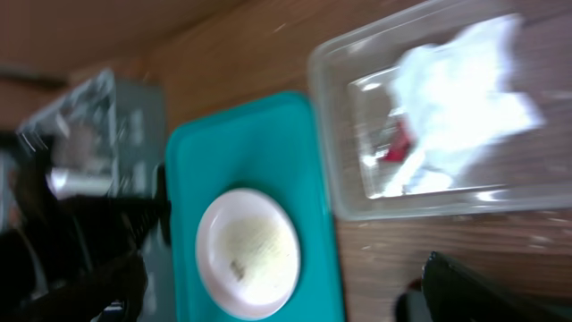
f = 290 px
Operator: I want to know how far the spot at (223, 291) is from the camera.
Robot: About 18.4 inches.
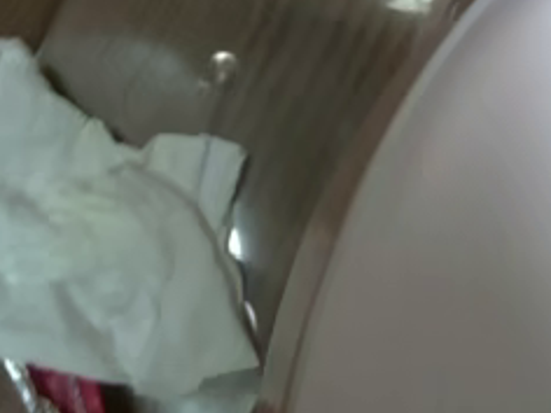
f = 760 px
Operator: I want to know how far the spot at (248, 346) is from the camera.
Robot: About 12.5 inches.
